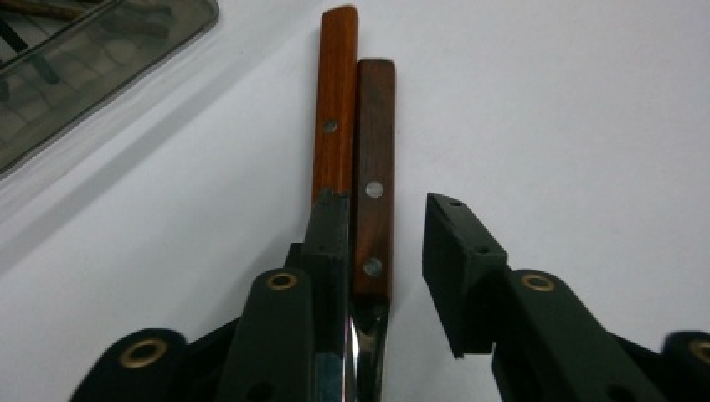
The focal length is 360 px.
the spot at pixel (499, 230) depth	133 mm.
the spot at pixel (603, 36) camera distance	176 mm.
farther from lens, the spot at pixel (483, 362) or the spot at pixel (461, 260)	The spot at pixel (483, 362).
distance from the spot at pixel (618, 268) to the spot at pixel (2, 218)	218 mm.
depth at the spot at pixel (51, 180)	132 mm.
